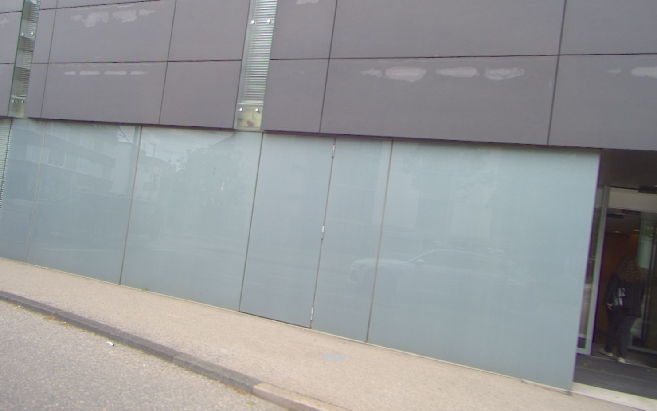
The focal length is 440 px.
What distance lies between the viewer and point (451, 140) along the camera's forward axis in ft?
18.9

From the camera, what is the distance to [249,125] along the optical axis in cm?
699

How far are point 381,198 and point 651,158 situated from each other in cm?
320

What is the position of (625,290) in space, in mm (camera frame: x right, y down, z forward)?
(4869, 1337, 7333)

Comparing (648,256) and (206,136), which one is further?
(648,256)

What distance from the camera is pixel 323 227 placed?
6.39 meters

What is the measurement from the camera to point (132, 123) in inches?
303

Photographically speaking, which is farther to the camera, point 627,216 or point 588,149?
point 627,216

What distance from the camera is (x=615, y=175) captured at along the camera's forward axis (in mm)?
7396

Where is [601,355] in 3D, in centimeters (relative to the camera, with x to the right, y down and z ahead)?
(469, 249, 763)

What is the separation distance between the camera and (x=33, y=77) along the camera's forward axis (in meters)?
8.65

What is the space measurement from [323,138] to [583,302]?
3.94 m

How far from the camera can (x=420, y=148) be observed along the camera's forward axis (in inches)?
238

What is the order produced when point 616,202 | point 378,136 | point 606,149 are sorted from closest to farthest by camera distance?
point 606,149 → point 378,136 → point 616,202

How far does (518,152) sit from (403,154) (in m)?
1.43

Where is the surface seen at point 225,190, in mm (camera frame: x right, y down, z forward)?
(-1686, -237, 7063)

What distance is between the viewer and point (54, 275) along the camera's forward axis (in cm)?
769

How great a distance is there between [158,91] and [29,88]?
329 cm

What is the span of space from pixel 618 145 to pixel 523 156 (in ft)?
3.22

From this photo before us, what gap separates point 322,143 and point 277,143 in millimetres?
753

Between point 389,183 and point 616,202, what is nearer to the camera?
point 389,183

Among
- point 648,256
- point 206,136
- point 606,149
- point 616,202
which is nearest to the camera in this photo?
point 606,149

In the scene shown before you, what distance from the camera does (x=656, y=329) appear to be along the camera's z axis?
8879mm
